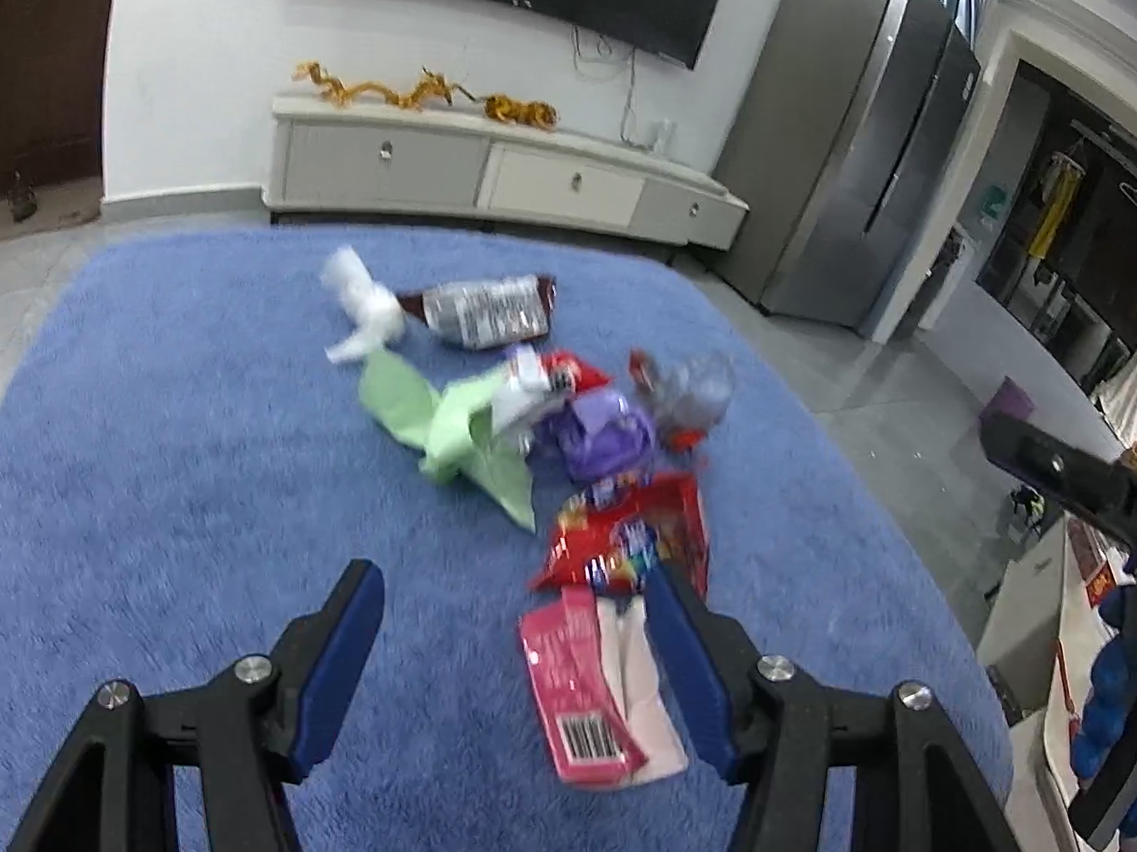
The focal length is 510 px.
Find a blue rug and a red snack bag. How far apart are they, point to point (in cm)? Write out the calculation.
Blue rug: at (177, 482), depth ≈ 19.5 cm
Red snack bag: at (630, 524), depth ≈ 20.9 cm
Gap across the image ≈ 20.2 cm
Depth gap = 20.9 - 19.5 = 1.4 cm
Total distance = √(gap across the image² + depth gap²) = √(20.2² + 1.4²) = 20.2 cm
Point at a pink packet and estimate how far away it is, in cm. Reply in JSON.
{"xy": [594, 749], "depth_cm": 14.8}
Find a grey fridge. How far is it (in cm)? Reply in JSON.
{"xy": [862, 87], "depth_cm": 124.7}
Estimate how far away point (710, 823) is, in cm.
14.4
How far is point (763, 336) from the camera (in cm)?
178.3
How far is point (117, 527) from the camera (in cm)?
16.8
